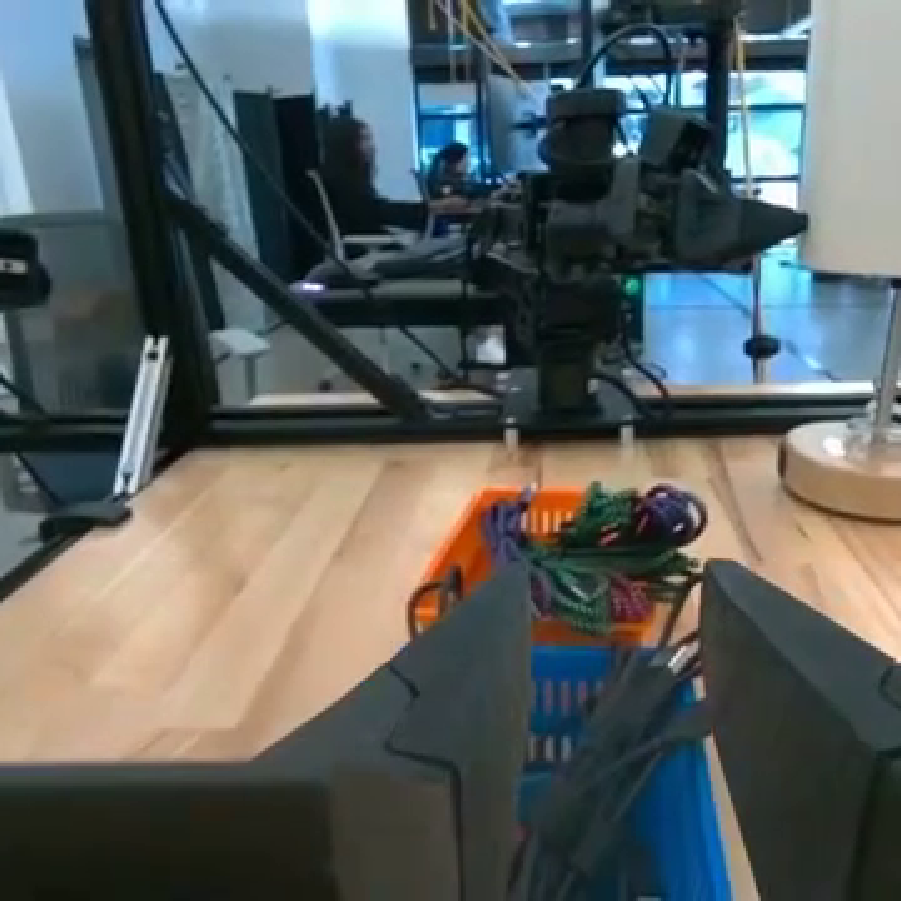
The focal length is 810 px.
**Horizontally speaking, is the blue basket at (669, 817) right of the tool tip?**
Yes.

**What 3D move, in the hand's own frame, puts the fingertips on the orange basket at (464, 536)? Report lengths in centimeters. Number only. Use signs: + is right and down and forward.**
-5.6, 14.5, 30.9

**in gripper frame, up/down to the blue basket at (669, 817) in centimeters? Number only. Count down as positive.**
14.6

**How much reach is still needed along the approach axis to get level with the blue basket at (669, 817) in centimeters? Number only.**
10.9

